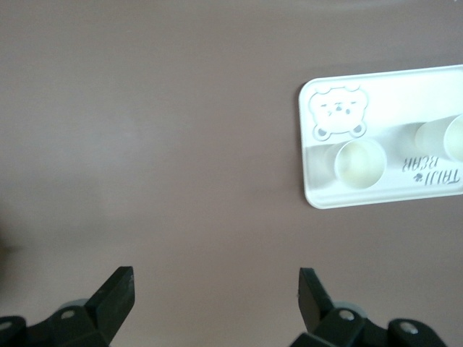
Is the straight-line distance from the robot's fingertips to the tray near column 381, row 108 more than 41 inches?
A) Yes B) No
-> B) No
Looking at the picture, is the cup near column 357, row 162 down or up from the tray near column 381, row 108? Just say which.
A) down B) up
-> A) down
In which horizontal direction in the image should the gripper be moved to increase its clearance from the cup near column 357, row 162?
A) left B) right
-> A) left
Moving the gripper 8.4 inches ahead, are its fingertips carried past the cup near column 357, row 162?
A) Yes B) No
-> B) No
